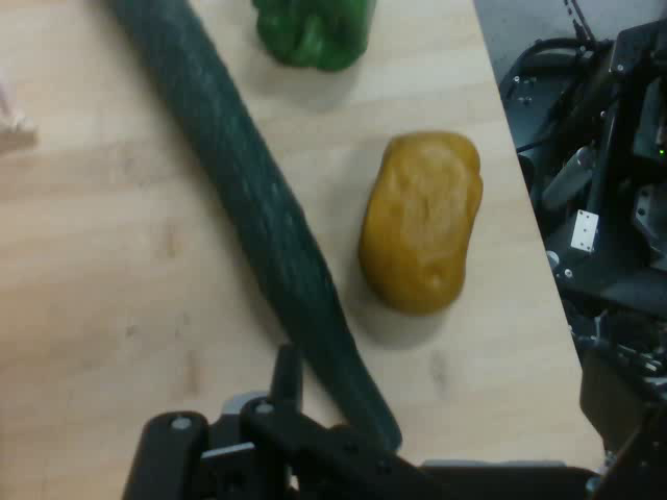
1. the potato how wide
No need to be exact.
~5 centimetres
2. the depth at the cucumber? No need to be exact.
~32 centimetres
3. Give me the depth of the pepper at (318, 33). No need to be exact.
~34 centimetres
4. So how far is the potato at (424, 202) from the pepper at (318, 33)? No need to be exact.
~11 centimetres
